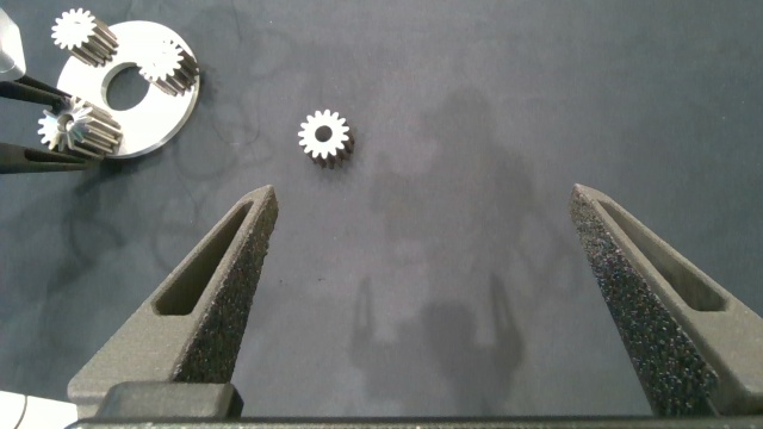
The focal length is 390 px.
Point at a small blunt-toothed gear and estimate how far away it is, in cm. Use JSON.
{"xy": [80, 131], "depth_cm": 31.4}
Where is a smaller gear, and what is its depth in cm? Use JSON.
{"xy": [327, 142], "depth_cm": 31.1}
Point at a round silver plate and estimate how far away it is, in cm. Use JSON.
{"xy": [152, 120], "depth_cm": 34.8}
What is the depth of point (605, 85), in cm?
32.6
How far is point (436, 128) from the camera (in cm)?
33.2
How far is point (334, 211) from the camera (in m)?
0.327
